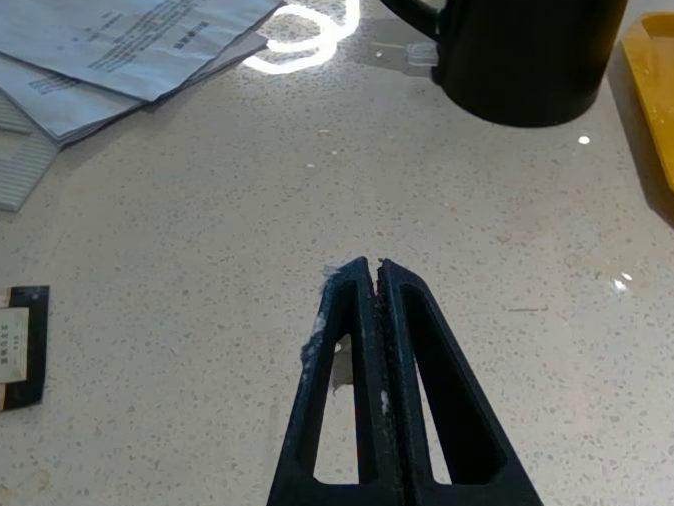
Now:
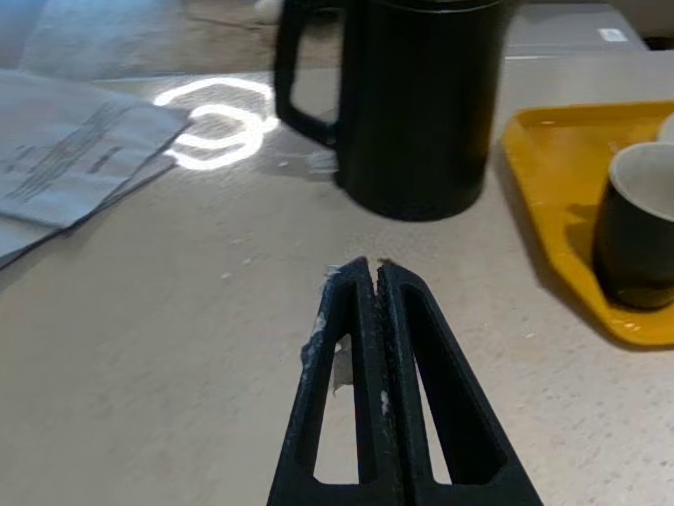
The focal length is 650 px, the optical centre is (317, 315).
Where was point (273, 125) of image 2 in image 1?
[372, 12]
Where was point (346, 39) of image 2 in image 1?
out of view
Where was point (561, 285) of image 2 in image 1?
out of view
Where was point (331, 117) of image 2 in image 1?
[440, 5]
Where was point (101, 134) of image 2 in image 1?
[188, 8]
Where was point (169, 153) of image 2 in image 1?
[259, 33]
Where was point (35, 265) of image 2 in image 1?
[117, 138]
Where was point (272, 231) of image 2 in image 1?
[364, 124]
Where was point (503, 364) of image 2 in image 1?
[602, 284]
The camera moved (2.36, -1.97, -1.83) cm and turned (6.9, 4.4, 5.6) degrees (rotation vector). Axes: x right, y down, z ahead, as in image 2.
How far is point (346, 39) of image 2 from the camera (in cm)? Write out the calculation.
In image 1: out of view, so can't triangulate
Depth ≈ 49.6 cm
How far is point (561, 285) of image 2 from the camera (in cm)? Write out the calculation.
In image 1: out of view, so can't triangulate
Depth ≈ 51.7 cm
